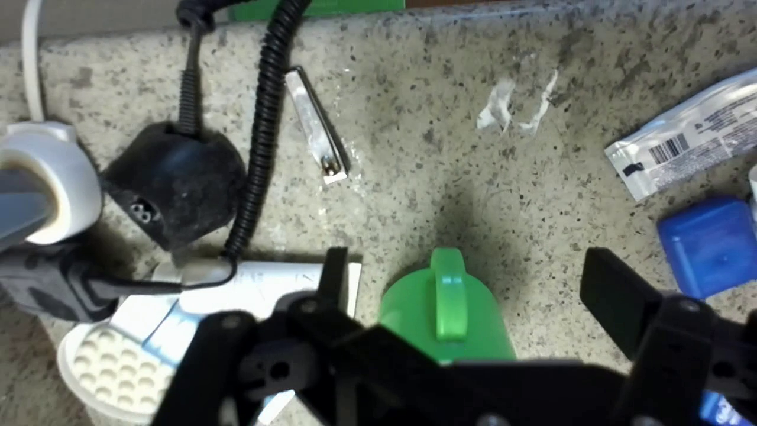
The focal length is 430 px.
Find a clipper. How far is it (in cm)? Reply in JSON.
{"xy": [316, 128], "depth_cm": 21.2}
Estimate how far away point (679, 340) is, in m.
0.094
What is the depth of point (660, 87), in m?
0.207
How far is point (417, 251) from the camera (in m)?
0.249
